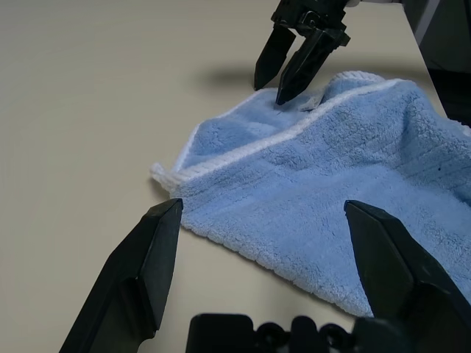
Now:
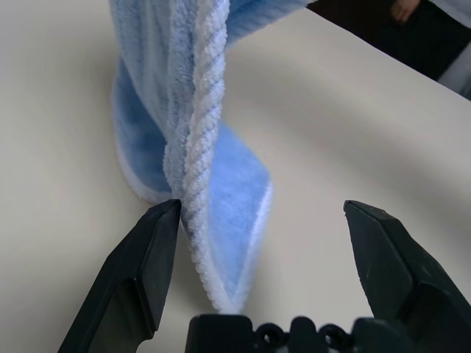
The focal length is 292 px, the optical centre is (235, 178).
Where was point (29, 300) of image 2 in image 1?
[93, 216]
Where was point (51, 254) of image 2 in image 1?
[95, 191]
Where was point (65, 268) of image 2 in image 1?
[107, 195]
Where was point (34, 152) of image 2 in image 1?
[55, 145]
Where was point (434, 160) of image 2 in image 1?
[363, 44]
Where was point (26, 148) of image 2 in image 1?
[48, 145]
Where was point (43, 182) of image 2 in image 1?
[69, 158]
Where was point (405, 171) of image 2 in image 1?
[339, 60]
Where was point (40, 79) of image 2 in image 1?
[34, 105]
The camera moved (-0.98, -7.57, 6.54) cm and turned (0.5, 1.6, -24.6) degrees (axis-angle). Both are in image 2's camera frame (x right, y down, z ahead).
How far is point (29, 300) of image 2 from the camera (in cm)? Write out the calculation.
Same point in image 1: (93, 216)
Lens distortion: small
Corrected for the turn = (93, 216) rotated by (-0.5, -1.6, 24.6) degrees = (79, 154)
Parallax in y = 154 − 300 = -146 px
Pixels from centre = 154 − 178 = -24 px
Depth = (focal length × move down − pixels from centre × move ahead) ÷ parallax = (292 × (-7.57) − (-24) × 6.54) ÷ (-146) = (-2210.44 − (-156.96)) ÷ (-146) = -2053.48 ÷ (-146) = 14.1 cm
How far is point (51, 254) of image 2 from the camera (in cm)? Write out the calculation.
Same point in image 1: (95, 191)
Lens distortion: small
Corrected for the turn = (95, 191) rotated by (-0.5, -1.6, 24.6) degrees = (92, 132)
Parallax in y = 132 − 254 = -122 px
Pixels from centre = 132 − 178 = -46 px
Depth = (focal length × move down − pixels from centre × move ahead) ÷ parallax = (292 × (-7.57) − (-46) × 6.54) ÷ (-122) = (-2210.44 − (-300.84)) ÷ (-122) = -1909.6 ÷ (-122) = 15.7 cm
